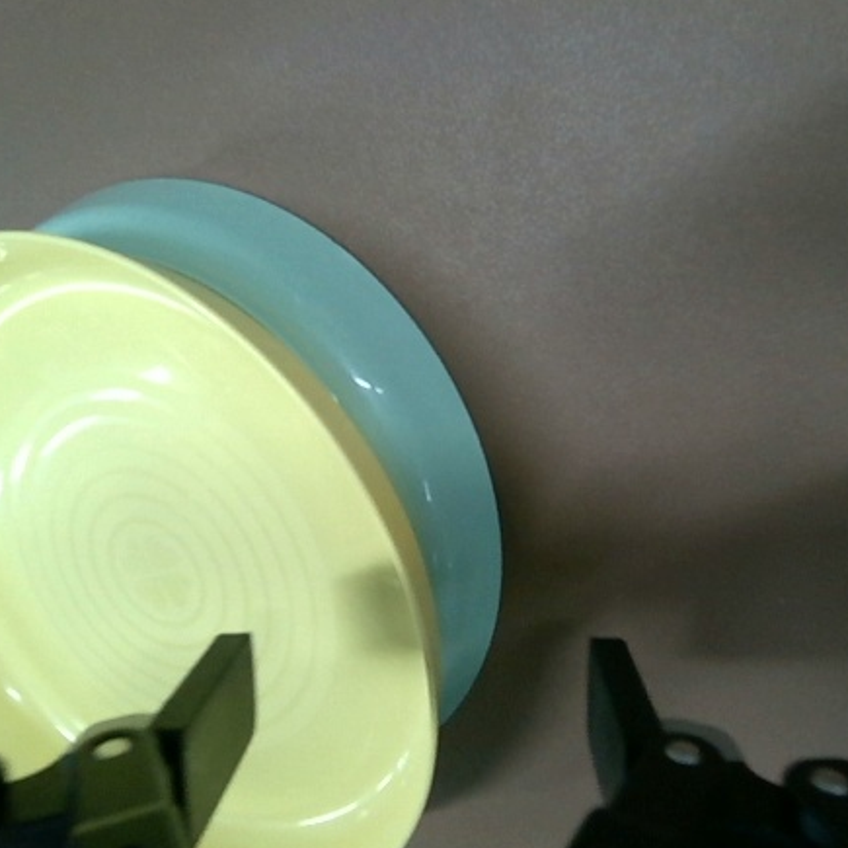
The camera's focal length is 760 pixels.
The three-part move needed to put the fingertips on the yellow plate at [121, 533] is 0.09 m to the left, 0.02 m up and 0.05 m forward.
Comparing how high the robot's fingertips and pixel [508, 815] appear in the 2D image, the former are higher.
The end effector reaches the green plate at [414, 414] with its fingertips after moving 0.00 m to the left, 0.05 m up and 0.01 m forward.
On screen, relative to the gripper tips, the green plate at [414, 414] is higher.
